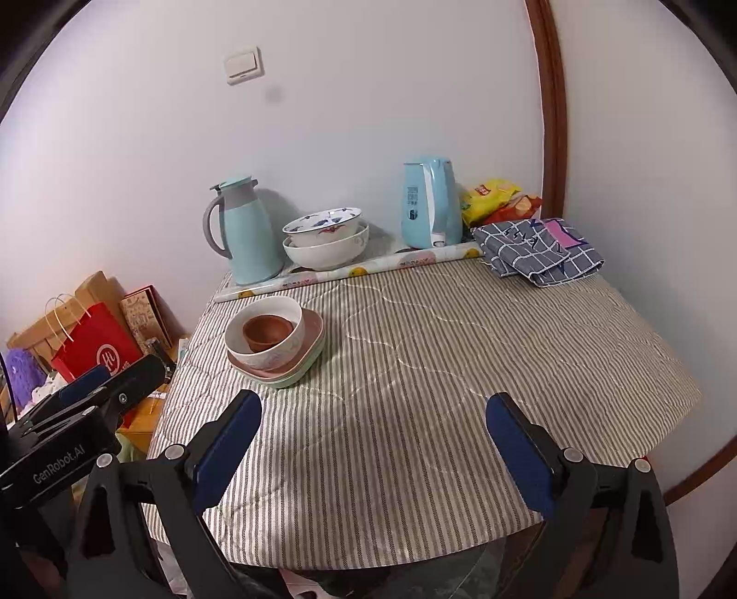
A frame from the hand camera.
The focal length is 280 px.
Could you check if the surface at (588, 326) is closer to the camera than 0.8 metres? yep
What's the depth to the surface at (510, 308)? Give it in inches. 17.8 inches
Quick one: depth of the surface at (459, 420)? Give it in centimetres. 30.9 centimetres
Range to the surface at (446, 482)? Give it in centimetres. 25.4 centimetres
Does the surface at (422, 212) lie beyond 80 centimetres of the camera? nope
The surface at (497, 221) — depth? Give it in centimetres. 61.9 centimetres
